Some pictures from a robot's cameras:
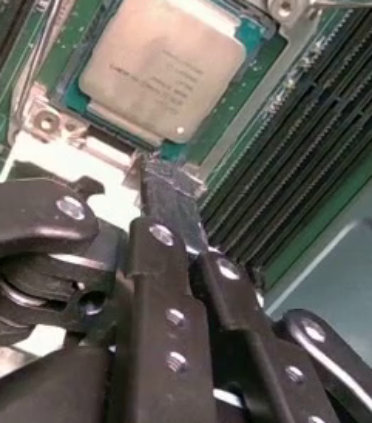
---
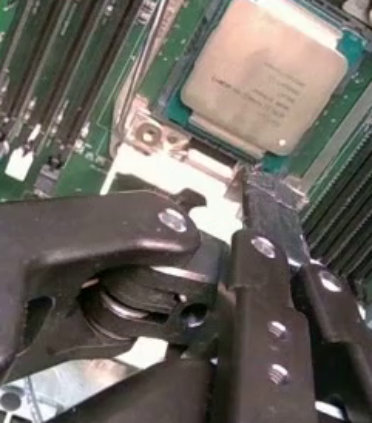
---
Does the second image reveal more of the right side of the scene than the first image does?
No.

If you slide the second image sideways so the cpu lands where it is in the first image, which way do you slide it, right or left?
Left.

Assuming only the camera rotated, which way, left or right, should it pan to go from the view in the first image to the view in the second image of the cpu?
Left.

